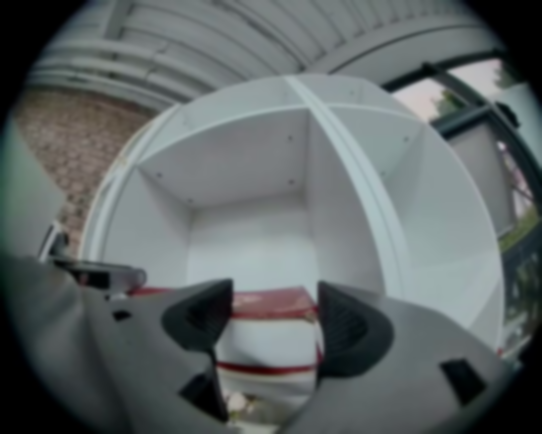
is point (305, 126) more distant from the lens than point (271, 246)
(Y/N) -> N
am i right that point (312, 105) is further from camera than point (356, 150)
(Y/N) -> Y
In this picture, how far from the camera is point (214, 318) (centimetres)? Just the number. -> 6.5
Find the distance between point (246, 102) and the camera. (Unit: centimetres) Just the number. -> 38.3
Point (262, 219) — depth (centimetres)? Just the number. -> 38.4
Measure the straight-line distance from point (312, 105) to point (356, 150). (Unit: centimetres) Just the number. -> 13.3
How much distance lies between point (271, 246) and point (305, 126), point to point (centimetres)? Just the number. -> 29.5
